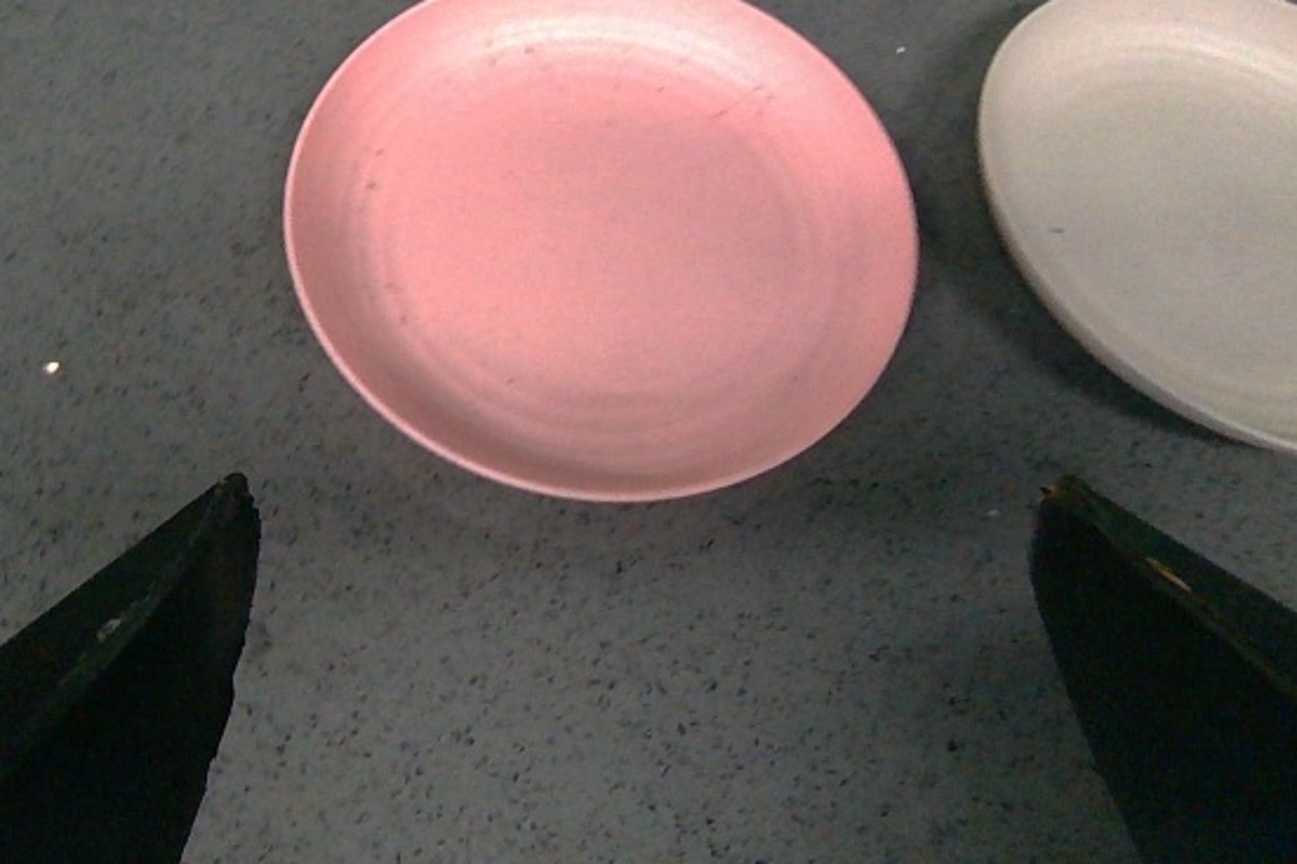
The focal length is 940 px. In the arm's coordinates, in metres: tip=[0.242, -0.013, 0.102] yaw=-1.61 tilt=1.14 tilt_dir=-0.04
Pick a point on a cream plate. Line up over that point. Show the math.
Cream plate: pixel (1161, 196)
Spot straight below the gripper: (557, 791)
Offset right in the picture ~ 0.239 m
Offset up in the picture ~ 0.216 m
Picture right, in the arm's axes = (cos(yaw), sin(yaw)) = (cos(-1.61), sin(-1.61)) = (-0.039, -0.999)
Picture up, in the arm's axes = (-sin(yaw), cos(yaw)) = (0.999, -0.039)
Move = offset right * picture right + offset up * picture up = 0.239 * (-0.039, -0.999) + 0.216 * (0.999, -0.039) = (0.206, -0.247) m
New position = tip + move = (0.242, -0.013) + (0.206, -0.247) = (0.448, -0.260) m
Distance to move = sqrt(0.206**2 + (-0.247)**2) = 0.322 m
Lined up to begin with (within 0.02 m)? 0.322 >= 0.02, so no
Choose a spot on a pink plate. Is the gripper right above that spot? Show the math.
Pink plate: pixel (603, 229)
Spot straight below the gripper: (557, 791)
Offset right in the picture ~ 0.015 m
Offset up in the picture ~ 0.191 m
Picture right, in the arm's axes = (cos(yaw), sin(yaw)) = (cos(-1.61), sin(-1.61)) = (-0.039, -0.999)
Picture up, in the arm's axes = (-sin(yaw), cos(yaw)) = (0.999, -0.039)
Move = offset right * picture right + offset up * picture up = 0.015 * (-0.039, -0.999) + 0.191 * (0.999, -0.039) = (0.190, -0.022) m
New position = tip + move = (0.242, -0.013) + (0.190, -0.022) = (0.432, -0.035) m
Distance to move = sqrt(0.190**2 + (-0.022)**2) = 0.191 m
Lined up (within 0.02 m)? 0.191 >= 0.02, so no
